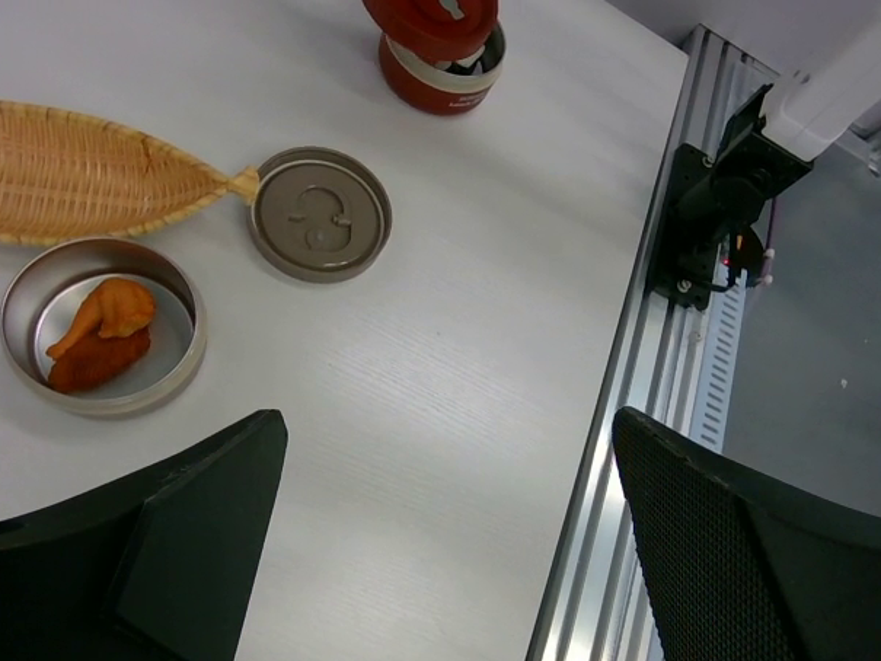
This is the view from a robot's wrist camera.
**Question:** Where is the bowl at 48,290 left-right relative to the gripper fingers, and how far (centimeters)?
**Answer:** 26.2 cm to the left.

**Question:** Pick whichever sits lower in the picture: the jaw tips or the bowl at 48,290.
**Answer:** The jaw tips.

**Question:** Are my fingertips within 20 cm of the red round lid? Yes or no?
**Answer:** No.

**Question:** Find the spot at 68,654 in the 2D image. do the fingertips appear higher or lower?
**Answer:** Higher.

